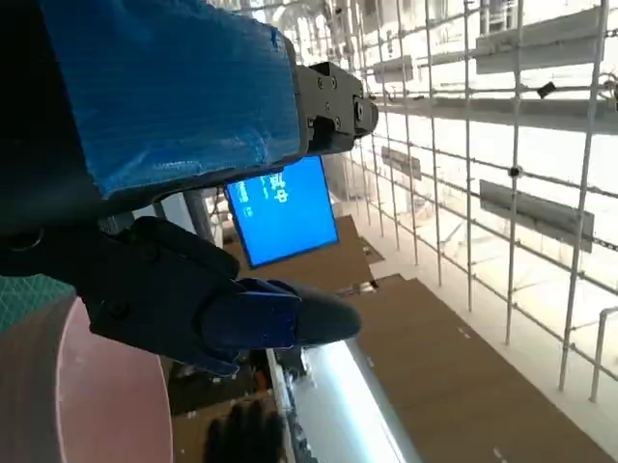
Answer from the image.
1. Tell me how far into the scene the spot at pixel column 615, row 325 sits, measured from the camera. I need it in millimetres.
2615 millimetres
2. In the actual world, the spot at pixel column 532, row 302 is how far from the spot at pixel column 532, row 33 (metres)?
2.165 metres
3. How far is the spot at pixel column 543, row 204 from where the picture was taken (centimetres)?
301.4 centimetres
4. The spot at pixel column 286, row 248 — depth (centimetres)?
145.0 centimetres
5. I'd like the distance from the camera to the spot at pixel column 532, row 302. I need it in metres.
3.305 metres
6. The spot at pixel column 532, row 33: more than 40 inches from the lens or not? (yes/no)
yes
